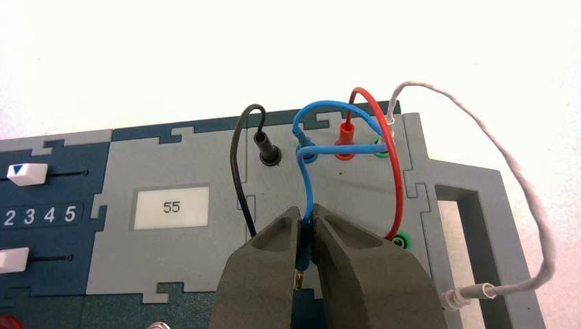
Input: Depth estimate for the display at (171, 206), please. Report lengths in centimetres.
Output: around 18.5 centimetres
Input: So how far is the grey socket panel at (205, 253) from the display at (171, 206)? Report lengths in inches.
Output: around 1.5 inches
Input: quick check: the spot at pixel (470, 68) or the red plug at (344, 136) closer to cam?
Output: the red plug at (344, 136)
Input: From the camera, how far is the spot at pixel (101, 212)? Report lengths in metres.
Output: around 0.189 metres
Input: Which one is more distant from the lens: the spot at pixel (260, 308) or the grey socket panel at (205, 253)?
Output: the grey socket panel at (205, 253)
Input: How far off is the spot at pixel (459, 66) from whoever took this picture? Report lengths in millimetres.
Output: around 282 millimetres
